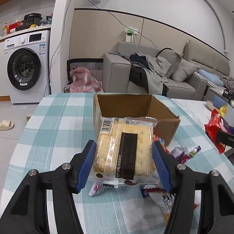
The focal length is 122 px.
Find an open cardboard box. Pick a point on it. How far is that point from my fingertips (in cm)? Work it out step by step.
Where the fingertips would meet: at (123, 143), depth ~ 13.1 cm
Open cardboard box: at (127, 108), depth ~ 43.8 cm
Ahead = object depth - fingertip depth = 43.8 - 13.1 = 30.7 cm
Right of the fingertips ~ 1.4 cm
Down from the fingertips ~ -4.6 cm
Straight-line distance = sqrt(ahead**2 + right**2 + down**2) = sqrt(30.7**2 + 1.4**2 + (-4.6)**2) = 31.1 cm
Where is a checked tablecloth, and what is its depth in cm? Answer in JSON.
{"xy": [56, 130], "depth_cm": 35.8}
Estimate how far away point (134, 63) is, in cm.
133.4
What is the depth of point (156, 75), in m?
1.31
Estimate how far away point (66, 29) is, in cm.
111.4
